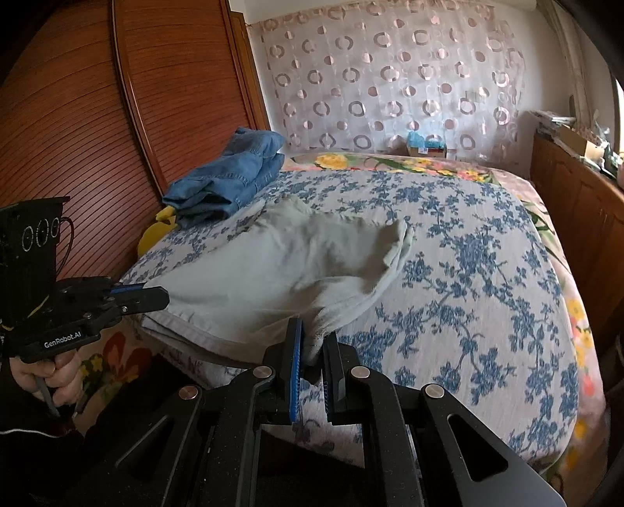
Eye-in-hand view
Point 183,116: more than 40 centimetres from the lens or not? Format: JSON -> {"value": true}
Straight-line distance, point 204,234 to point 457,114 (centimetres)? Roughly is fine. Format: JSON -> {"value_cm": 210}
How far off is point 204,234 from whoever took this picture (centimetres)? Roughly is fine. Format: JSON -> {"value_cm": 47}
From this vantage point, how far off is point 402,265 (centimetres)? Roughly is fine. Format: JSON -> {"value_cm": 28}
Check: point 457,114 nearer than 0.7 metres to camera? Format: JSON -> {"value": false}
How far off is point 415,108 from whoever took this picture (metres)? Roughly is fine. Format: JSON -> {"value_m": 1.57}
